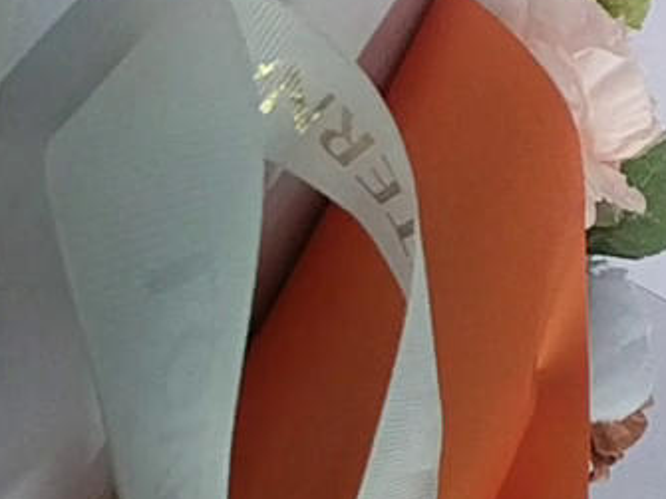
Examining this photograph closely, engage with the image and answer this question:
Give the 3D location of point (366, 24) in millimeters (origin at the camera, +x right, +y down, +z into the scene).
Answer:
(8, -46, 134)

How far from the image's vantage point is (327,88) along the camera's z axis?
95mm

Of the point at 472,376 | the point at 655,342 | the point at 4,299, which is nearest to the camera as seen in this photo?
the point at 4,299

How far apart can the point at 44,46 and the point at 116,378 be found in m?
0.036

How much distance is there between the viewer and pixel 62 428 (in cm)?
9.5

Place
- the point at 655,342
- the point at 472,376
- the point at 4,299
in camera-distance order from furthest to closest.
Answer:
1. the point at 655,342
2. the point at 472,376
3. the point at 4,299

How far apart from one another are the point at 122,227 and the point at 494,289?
8.7 cm

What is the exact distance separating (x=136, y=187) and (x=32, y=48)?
0.72 inches

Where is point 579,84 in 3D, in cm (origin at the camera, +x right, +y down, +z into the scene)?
(6.1, -4.0, 15.7)

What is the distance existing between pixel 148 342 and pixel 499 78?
0.363ft

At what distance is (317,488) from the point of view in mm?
115

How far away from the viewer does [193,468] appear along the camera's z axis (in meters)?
0.073

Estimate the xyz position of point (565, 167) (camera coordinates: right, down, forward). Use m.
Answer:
(0.052, -0.018, 0.146)

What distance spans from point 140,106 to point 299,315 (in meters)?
0.078

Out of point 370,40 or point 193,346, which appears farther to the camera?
point 370,40

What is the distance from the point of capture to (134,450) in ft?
0.227

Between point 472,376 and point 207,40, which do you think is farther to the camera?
point 472,376

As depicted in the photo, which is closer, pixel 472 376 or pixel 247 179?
pixel 247 179

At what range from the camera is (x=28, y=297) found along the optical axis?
7.6 cm

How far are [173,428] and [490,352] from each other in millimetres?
77

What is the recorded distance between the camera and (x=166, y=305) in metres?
0.070

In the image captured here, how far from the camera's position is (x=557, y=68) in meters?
0.157

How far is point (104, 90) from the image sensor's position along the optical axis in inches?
2.69
